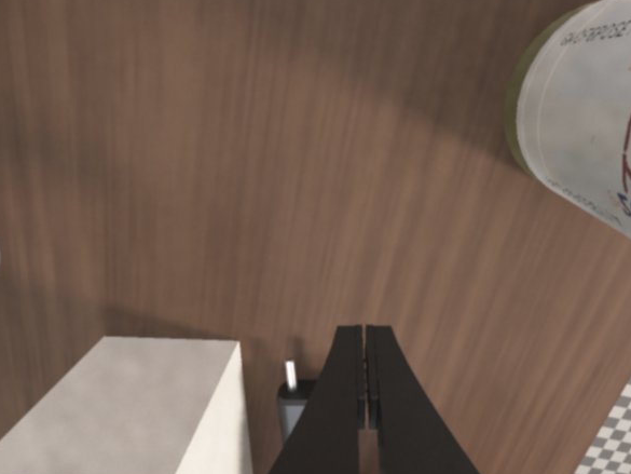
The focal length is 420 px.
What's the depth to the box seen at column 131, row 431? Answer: 0.154 metres.
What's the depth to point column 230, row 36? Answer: 0.156 metres.
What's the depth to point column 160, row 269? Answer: 0.195 metres.
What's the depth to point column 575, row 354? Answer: 0.187 metres.
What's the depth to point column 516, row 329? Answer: 0.186 metres.
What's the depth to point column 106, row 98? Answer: 0.170 metres.
